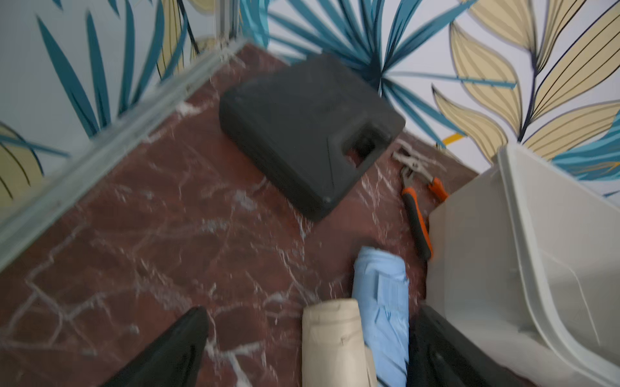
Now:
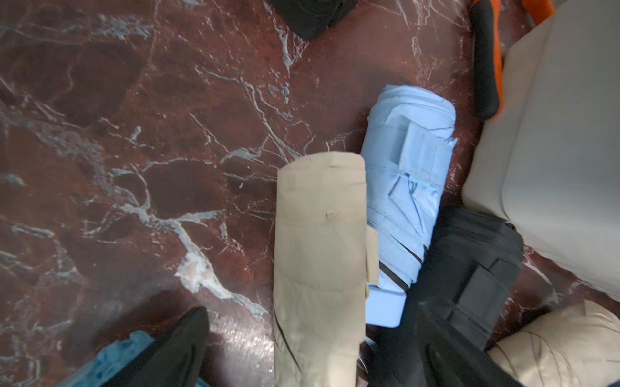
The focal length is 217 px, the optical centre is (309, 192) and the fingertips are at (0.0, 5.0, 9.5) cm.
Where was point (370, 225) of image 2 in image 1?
[366, 346]
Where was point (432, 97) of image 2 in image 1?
[389, 256]
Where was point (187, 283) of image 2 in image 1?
out of view
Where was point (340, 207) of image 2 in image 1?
[348, 334]
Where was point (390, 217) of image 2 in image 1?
[378, 338]
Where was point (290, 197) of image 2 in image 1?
[314, 331]
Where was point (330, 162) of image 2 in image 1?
[339, 306]
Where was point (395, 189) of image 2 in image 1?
[378, 317]
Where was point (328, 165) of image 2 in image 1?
[338, 309]
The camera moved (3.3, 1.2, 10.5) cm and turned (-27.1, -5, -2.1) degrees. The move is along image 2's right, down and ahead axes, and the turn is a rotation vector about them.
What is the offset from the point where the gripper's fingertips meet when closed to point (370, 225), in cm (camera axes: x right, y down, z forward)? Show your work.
Same point in image 1: (366, 346)
Lens distortion: small
With the camera's turn undone = (366, 346) rotated by (27.1, 5, 2.1) degrees = (372, 227)
Disparity in x = 372 - 370 = 2 px, too small to triangulate
Depth by eye ≈ 13.9 cm
Right of the camera = (x - centre x) × depth / focal length = (370 - 309) × 13.9 / 217 = 3.9 cm
Down from the camera = (y - centre y) × depth / focal length = (225 - 192) × 13.9 / 217 = 2.1 cm
Offset = (right, down, depth) - fingertips = (3.9, 2.1, 13.9) - (0.0, 5.0, 9.5) = (3.9, -2.9, 4.4) cm
Would closing now pinch that exact spot? no
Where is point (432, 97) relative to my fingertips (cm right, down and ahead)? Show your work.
Same point in image 1: (389, 256)
Lens distortion: small, but non-square pixels can throw off triangulation
Depth by eye ≈ 14.8 cm
Right of the camera ≈ 8.4 cm
Down from the camera ≈ -6.1 cm
Offset = (right, down, depth) - fingertips = (8.4, -6.1, 14.8) - (0.0, 5.0, 9.5) = (8.4, -11.1, 5.3) cm
Would closing now pinch that exact spot? no
